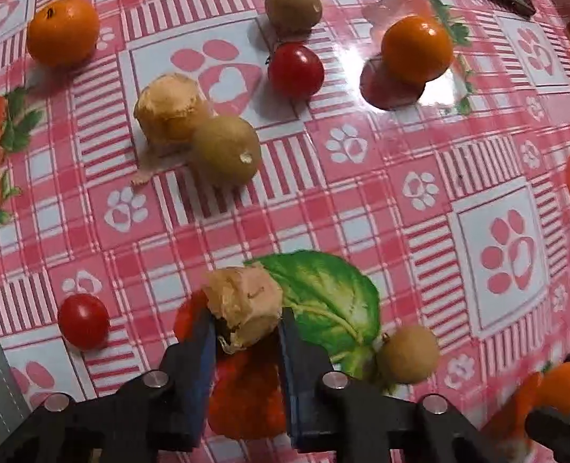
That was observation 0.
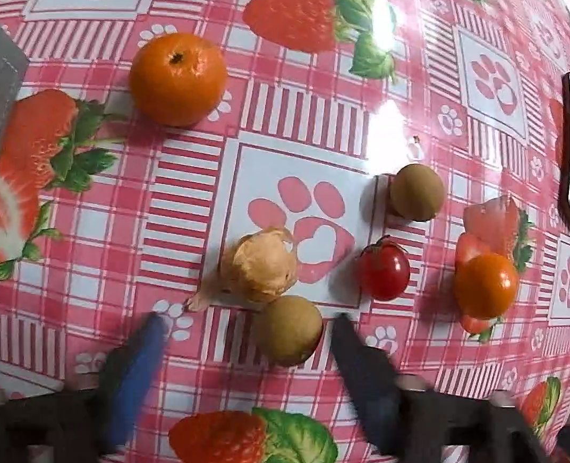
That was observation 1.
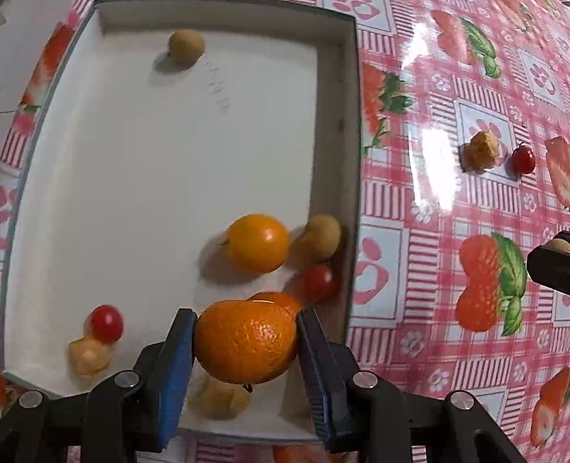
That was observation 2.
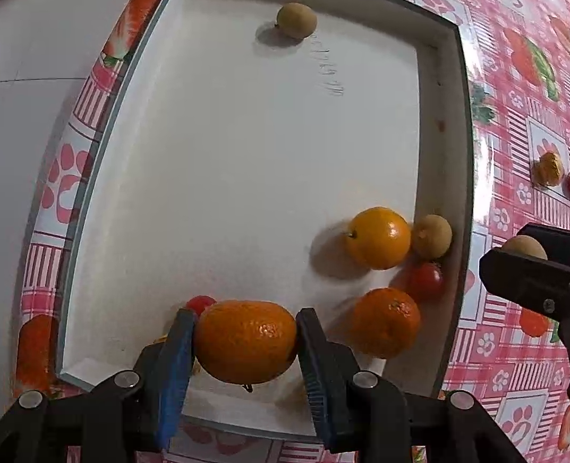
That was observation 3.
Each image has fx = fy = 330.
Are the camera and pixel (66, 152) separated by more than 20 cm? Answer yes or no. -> no
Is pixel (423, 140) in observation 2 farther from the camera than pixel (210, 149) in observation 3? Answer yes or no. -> yes
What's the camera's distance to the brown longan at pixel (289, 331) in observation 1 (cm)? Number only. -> 11.3
